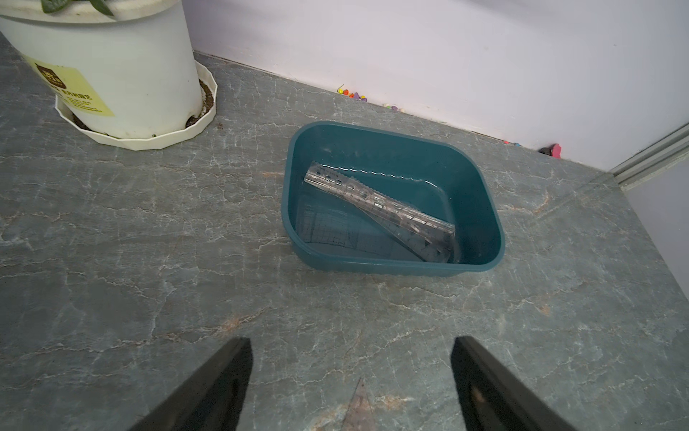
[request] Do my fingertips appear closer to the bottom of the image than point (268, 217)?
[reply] Yes.
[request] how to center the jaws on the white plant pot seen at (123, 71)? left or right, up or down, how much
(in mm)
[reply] 204 millimetres left, then 96 millimetres up.
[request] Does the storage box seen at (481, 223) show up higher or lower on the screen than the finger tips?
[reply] Higher.
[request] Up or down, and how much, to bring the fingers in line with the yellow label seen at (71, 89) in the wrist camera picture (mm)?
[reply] 82 millimetres up.
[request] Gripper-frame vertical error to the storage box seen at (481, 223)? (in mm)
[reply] 59 millimetres down.
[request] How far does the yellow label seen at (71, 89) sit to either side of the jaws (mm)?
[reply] 254 millimetres left.
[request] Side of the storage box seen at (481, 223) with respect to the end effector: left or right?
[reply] Right.
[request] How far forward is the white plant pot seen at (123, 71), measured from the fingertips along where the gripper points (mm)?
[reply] About 189 millimetres.
